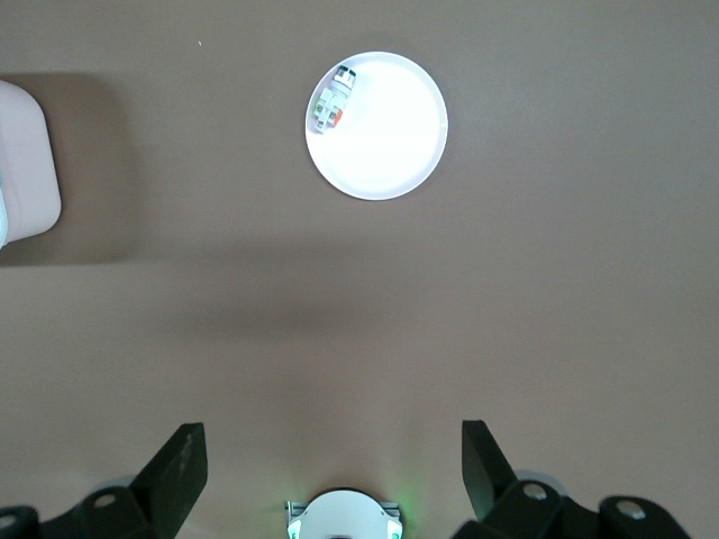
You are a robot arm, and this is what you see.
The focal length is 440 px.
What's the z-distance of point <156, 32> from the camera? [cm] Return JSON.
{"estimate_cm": 55.4}
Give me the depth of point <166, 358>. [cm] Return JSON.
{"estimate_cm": 65.8}
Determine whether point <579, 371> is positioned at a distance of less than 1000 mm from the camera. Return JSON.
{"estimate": true}
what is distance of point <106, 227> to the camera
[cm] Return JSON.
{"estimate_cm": 61.3}
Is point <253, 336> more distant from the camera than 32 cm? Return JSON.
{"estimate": true}
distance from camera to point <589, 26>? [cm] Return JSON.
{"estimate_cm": 54.1}
